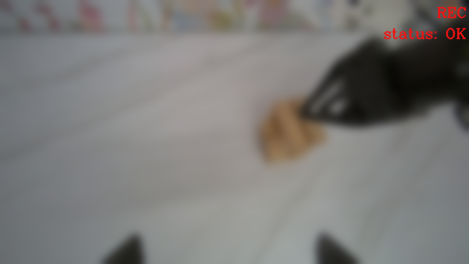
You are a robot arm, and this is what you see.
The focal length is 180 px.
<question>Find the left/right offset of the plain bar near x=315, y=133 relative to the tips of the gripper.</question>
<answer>right by 0.12 m</answer>
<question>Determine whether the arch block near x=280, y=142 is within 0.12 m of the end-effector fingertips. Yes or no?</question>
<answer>no</answer>
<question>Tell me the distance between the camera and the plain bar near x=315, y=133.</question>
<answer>0.25 m</answer>
